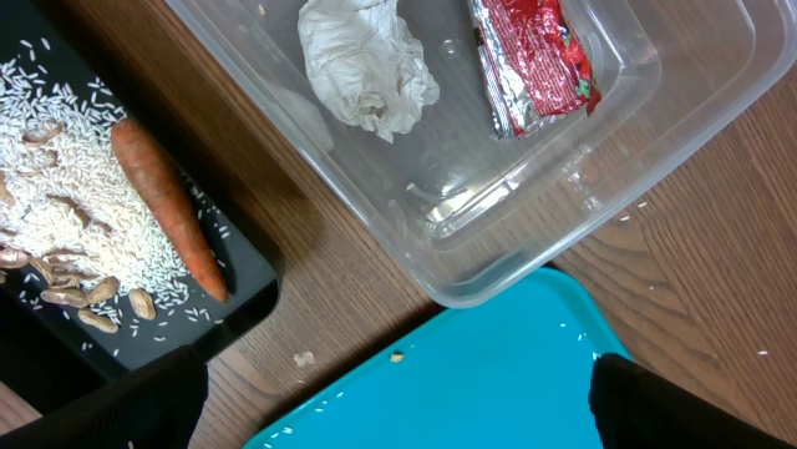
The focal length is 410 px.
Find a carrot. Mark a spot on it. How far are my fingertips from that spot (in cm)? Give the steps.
Where the fingertips would meet: at (396, 369), depth ≈ 9.5 cm
Carrot: at (147, 167), depth ≈ 23.5 cm
Forward = object depth - fingertip depth = 23.5 - 9.5 = 14.0 cm
Right of the fingertips ≈ -14.7 cm
Down from the fingertips ≈ -6.8 cm
Distance = √(forward² + right² + down²) = √(14.0² + (-14.7)² + (-6.8)²) = 21.4 cm
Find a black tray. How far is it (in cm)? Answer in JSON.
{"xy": [42, 332], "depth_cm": 28.3}
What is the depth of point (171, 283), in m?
0.281
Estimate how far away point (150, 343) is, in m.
0.293
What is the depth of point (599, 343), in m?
0.297
